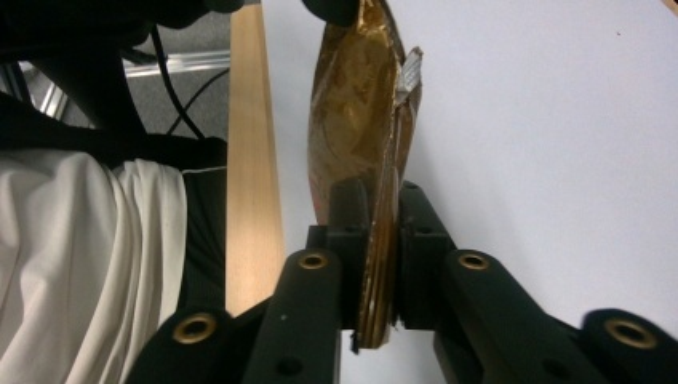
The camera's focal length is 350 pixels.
I'd like to know the distance between the spot at pixel [93, 58] and the pouch at pixel [360, 120]. A rough figure will do.
Answer: 17 inches.
Could you tell me how far apart the spot at pixel [154, 64] and the spot at pixel [95, 20] really are? A rough figure will do.
Answer: 43 inches.
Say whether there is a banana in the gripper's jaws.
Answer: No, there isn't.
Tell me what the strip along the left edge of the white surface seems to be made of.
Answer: It seems to be made of light-coloured wood.
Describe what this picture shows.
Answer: A black gripper holds a shiny, crinkled golden-brown packet over a white surface, with pale fabric and dark cables off to the left.
How far from the camera would you say the pouch at pixel [360, 120] is? A rough figure will do.
Answer: 4 inches.
